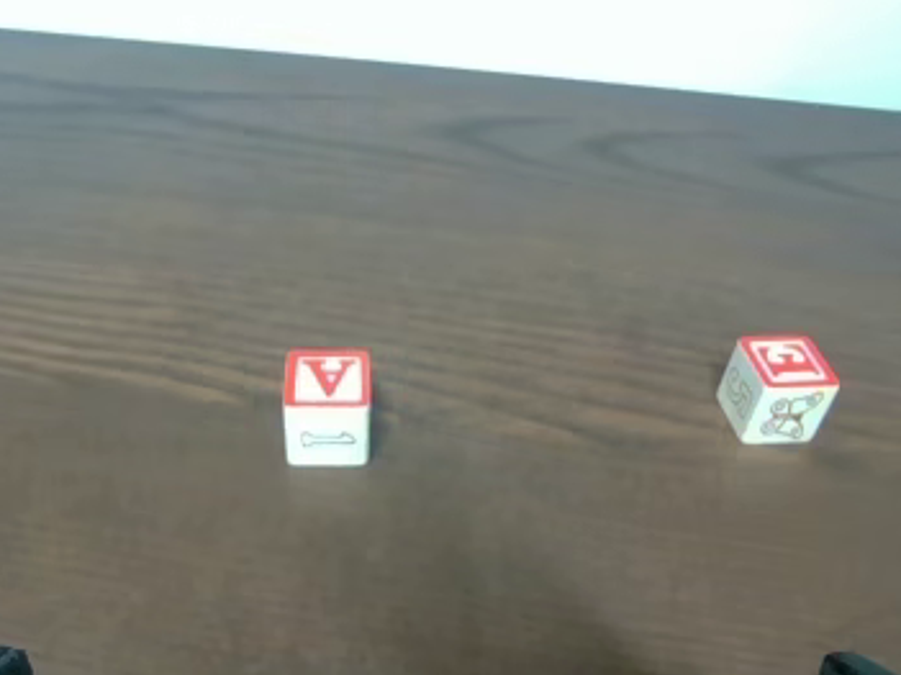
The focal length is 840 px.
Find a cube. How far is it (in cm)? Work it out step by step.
Position in the image: (324, 375)
Edges: (328, 350), (328, 465)
Size in the image = 465 - 350 = 115 px
Actual size ~ 4.2 cm
Depth = focal length * actual size / size in the image = 840 * 4.2 / 115 = 30.7 cm
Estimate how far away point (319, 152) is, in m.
0.48
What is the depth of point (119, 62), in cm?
55.9
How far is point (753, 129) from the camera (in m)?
0.54
